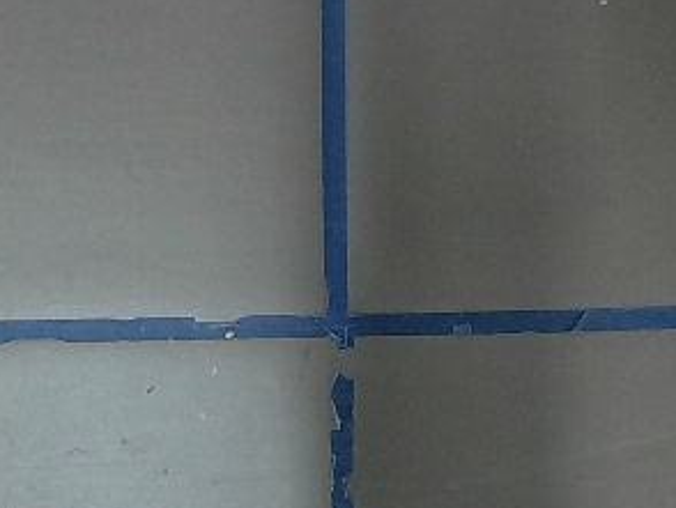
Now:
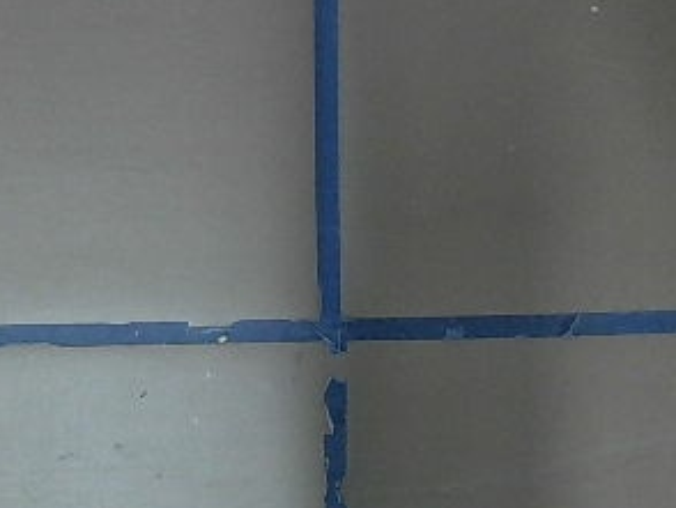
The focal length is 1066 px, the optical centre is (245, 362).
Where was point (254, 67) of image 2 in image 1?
[260, 62]
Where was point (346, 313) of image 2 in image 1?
[353, 309]
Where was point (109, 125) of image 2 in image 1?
[115, 120]
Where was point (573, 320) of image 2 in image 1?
[581, 316]
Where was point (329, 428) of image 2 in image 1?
[336, 424]
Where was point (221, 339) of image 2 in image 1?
[228, 334]
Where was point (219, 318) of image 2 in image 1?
[225, 313]
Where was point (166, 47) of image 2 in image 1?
[173, 41]
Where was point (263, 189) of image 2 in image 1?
[269, 184]
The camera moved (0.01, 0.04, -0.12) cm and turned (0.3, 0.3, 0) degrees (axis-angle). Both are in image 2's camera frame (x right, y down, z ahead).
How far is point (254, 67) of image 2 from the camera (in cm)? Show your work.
Same point in image 1: (260, 62)
Lens distortion: small
Corrected for the turn = (260, 62) rotated by (-0.3, -0.3, 0) degrees = (254, 68)
Parallax in y = 68 - 67 = 1 px, too small to triangulate
Estimated depth ≈ 44.4 cm
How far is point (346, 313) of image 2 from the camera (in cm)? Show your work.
Same point in image 1: (353, 309)
Lens distortion: small
Corrected for the turn = (353, 309) rotated by (-0.3, -0.3, 0) degrees = (347, 315)
Parallax in y = 315 - 313 = 2 px, too small to triangulate
Estimated depth ≈ 46.2 cm
